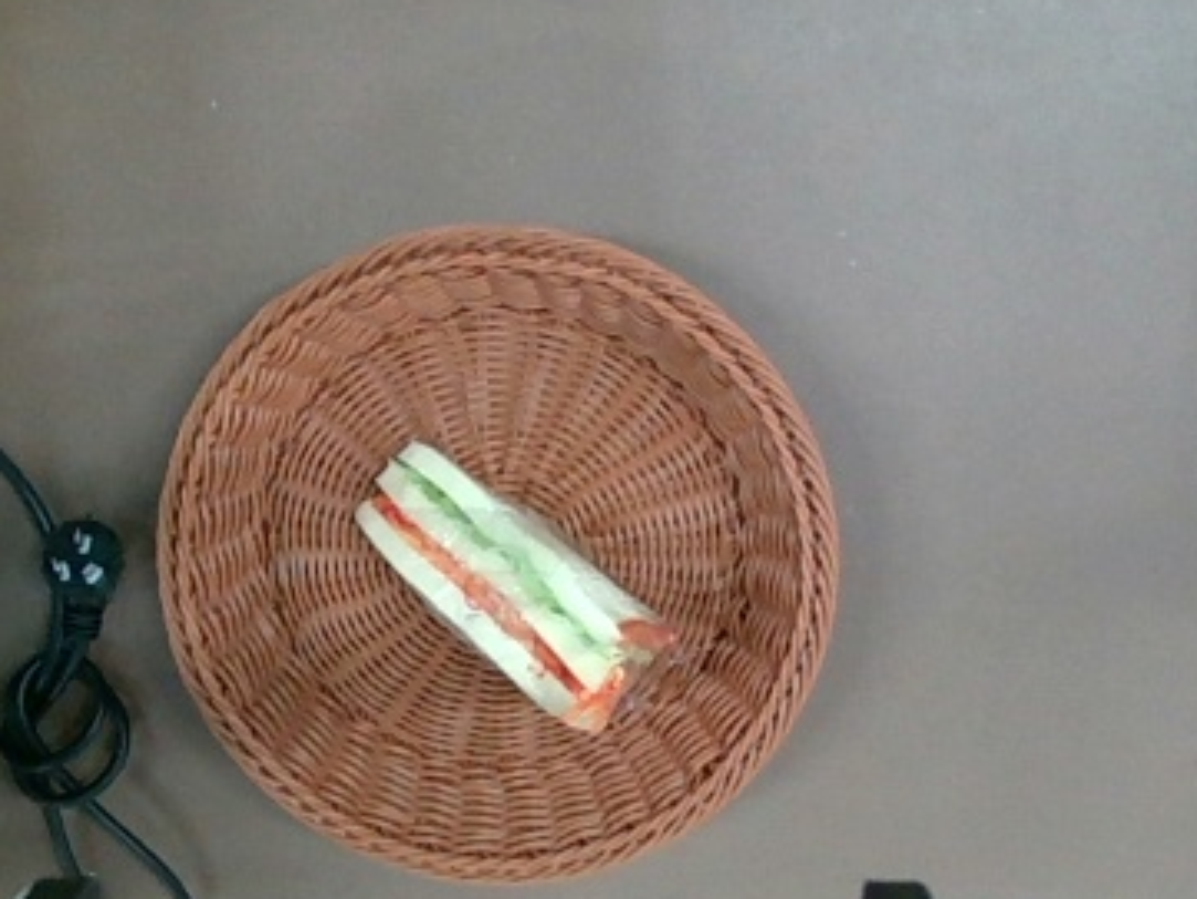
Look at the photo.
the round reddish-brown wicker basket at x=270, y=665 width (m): 0.29
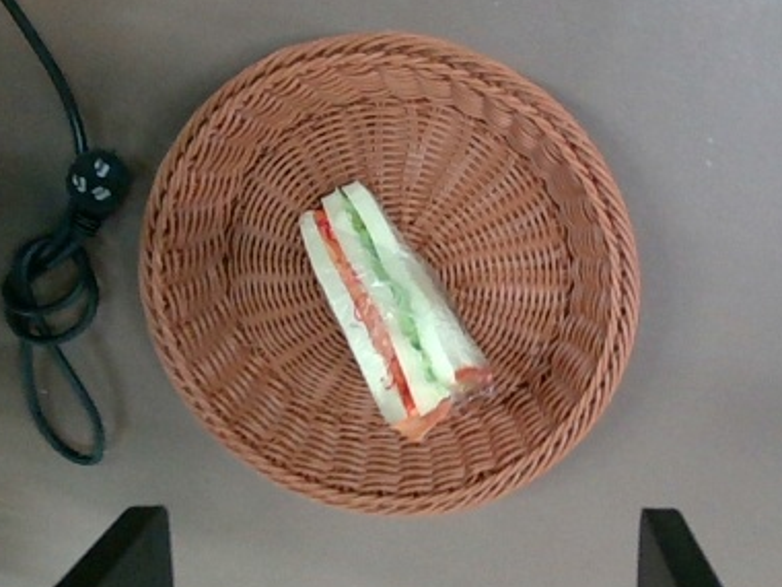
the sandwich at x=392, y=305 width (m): 0.06
